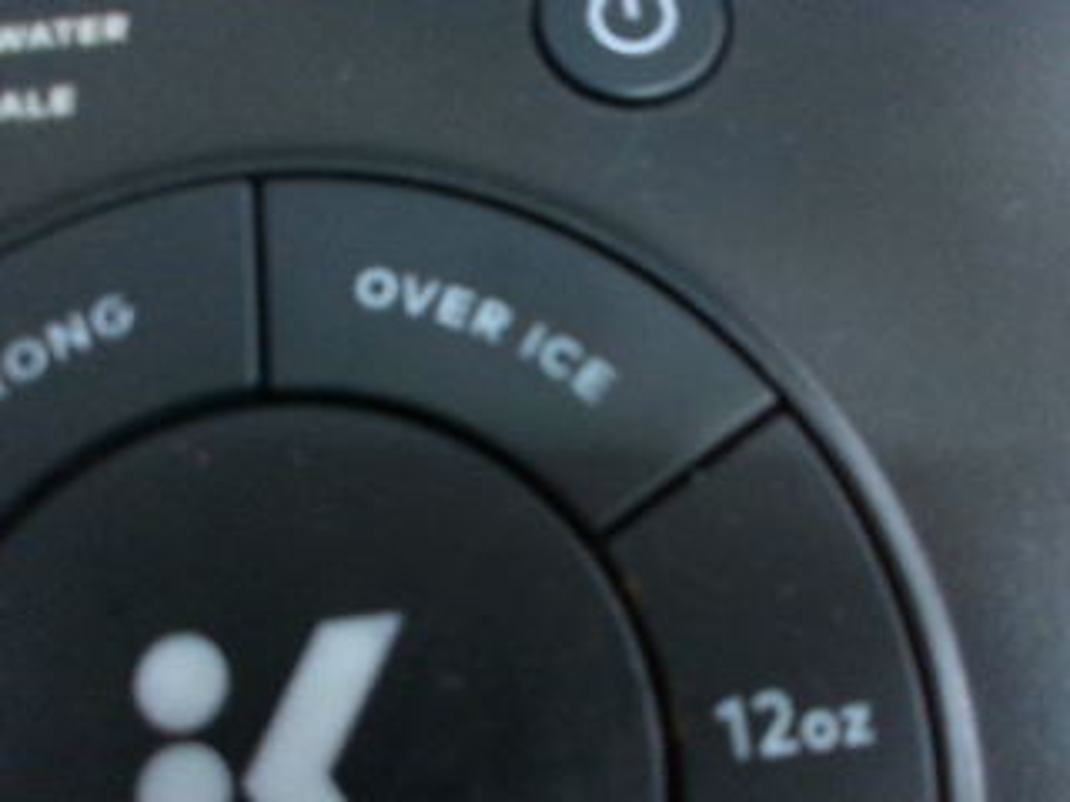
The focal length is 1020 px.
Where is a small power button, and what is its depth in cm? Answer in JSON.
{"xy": [633, 51], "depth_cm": 6.4}
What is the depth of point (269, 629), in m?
0.053
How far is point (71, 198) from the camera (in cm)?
6.0
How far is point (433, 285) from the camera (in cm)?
5.8
